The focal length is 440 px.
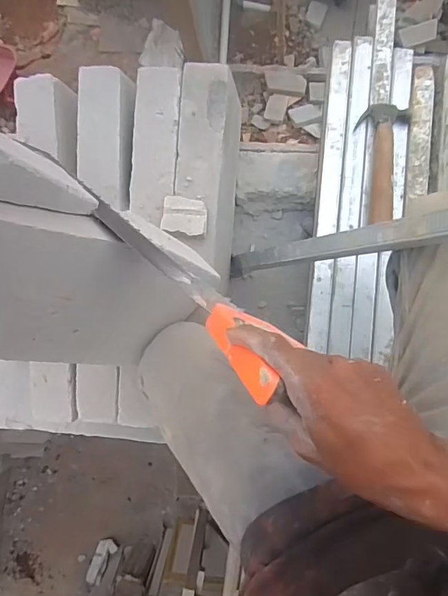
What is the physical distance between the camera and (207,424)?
544mm

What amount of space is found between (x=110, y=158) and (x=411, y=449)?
2.146ft

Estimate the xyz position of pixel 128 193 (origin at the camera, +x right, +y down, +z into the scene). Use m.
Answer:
(-0.161, -0.176, 0.743)

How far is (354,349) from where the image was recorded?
78.1cm

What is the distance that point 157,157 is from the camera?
2.405 ft

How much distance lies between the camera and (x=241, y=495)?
50.2 cm

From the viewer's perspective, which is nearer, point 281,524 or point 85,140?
point 281,524

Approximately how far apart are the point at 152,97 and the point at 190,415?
0.514m

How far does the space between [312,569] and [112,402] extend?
43.7 cm

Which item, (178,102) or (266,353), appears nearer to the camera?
(266,353)

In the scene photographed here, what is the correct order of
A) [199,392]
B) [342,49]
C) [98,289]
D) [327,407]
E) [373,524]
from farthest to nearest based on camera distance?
[342,49] > [199,392] > [98,289] > [373,524] > [327,407]

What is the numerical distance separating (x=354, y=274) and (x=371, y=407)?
0.546 meters

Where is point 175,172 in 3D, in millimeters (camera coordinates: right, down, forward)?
(-80, -207, 728)

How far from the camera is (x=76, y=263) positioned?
0.446 meters

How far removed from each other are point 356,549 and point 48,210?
0.436 metres

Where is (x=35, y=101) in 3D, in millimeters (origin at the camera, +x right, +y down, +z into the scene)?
(-325, -339, 761)

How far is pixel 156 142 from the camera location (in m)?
0.733

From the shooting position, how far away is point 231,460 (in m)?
0.514

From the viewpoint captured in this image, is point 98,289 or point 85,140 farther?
point 85,140

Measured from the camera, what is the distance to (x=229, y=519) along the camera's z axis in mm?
521

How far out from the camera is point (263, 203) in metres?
0.931

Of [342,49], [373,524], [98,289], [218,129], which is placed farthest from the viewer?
[342,49]

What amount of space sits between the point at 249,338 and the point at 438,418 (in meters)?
0.275
